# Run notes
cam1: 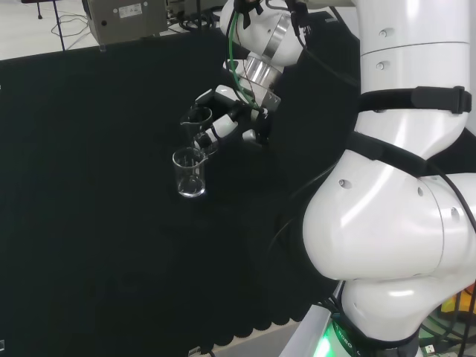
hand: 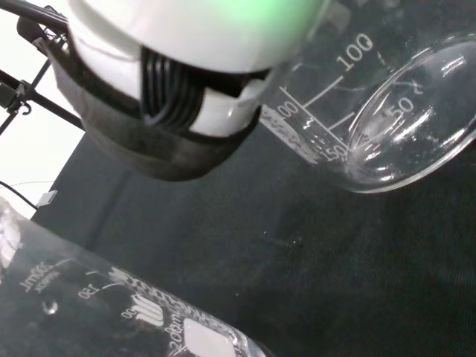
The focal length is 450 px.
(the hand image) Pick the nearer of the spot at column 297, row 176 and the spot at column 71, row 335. the spot at column 71, row 335
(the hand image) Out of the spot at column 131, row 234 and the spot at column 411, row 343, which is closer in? the spot at column 411, row 343
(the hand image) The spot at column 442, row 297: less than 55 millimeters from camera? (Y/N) N
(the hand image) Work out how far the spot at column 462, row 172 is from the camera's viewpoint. 147 millimeters
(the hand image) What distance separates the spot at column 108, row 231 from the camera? 341 millimeters
